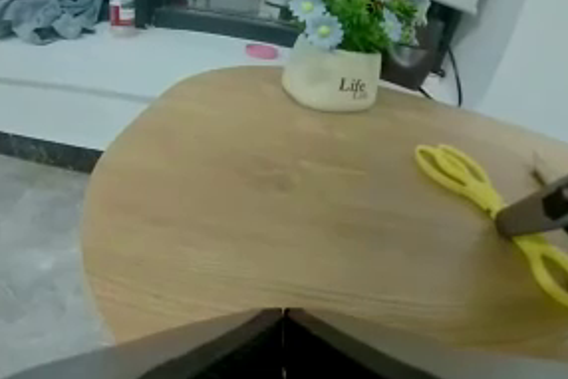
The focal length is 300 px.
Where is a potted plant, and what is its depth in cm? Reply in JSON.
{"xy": [350, 14], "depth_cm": 29.3}
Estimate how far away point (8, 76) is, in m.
0.642
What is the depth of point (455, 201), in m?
0.257
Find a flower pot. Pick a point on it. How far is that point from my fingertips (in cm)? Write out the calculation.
Where the fingertips would meet: at (298, 296), depth ≈ 11.0 cm
Flower pot: at (324, 80), depth ≈ 34.3 cm
Ahead = object depth - fingertip depth = 34.3 - 11.0 = 23.3 cm
Right of the fingertips ≈ 4.7 cm
Down from the fingertips ≈ -14.6 cm
Distance = √(ahead² + right² + down²) = √(23.3² + 4.7² + (-14.6)²) = 27.9 cm
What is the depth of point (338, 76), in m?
0.340
